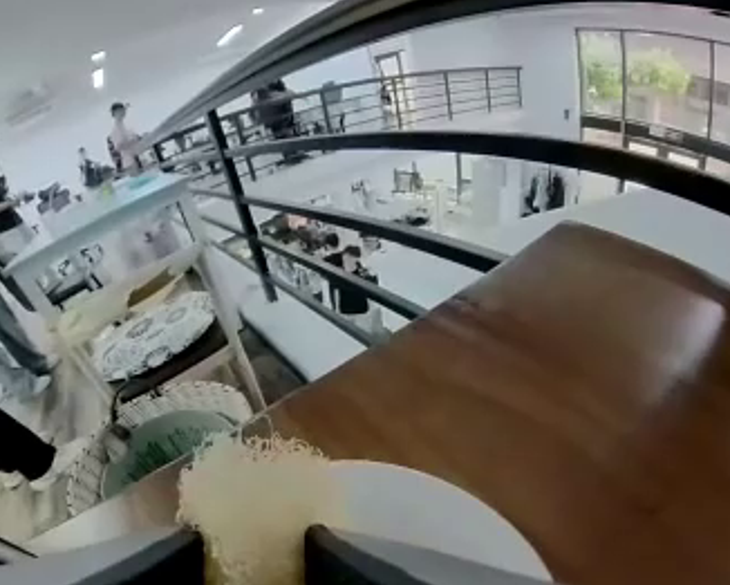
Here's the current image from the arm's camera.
The distance from the camera to the point at 171,175 minus the distance to the point at 164,491 comes out to 1189mm.
Relative to the camera, the point at 301,532 sits at a depth of 85mm.
In this image, the depth of the point at 543,453 is roughly 143mm.
The estimated depth of the point at 274,424 from the camera is 168mm.
The depth of the point at 330,339 is 1214mm.
